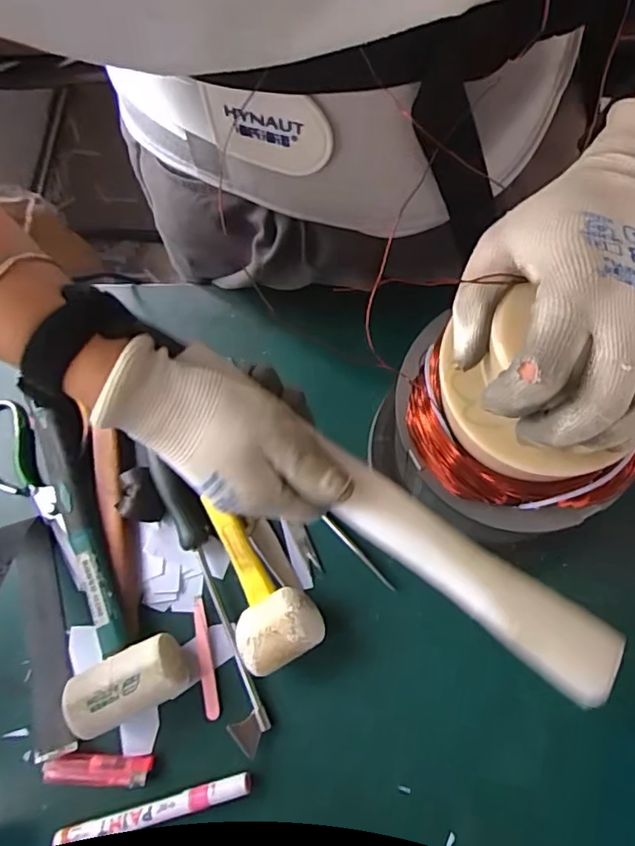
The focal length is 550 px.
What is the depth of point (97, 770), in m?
0.41
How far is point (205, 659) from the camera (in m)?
0.44
